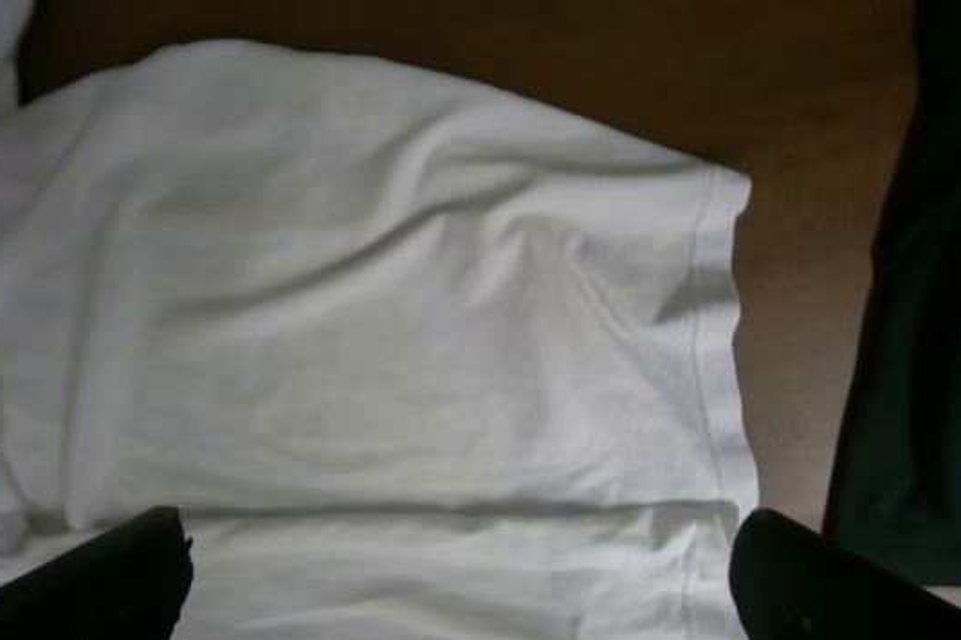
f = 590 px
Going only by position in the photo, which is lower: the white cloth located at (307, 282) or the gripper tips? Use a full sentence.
In the photo, the gripper tips appear lower than the white cloth located at (307, 282).
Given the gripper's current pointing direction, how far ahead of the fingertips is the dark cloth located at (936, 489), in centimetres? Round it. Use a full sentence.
The forward offset of the dark cloth located at (936, 489) from the gripper's fingertips along the tool axis is 16 centimetres.
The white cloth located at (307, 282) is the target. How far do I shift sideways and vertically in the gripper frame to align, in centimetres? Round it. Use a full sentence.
It's 9 centimetres to the left and 4 centimetres down in the gripper's frame.
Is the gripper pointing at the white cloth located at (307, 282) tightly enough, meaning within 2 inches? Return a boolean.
False
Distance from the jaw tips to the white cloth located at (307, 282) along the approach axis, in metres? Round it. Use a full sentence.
In the pointing direction, the distance still to close between the jaws and the white cloth located at (307, 282) is 0.23 metres.
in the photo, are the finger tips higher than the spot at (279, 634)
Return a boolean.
True.
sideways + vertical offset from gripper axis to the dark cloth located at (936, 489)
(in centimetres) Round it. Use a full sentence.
The gripper should go 24 centimetres to the right and 12 centimetres down.
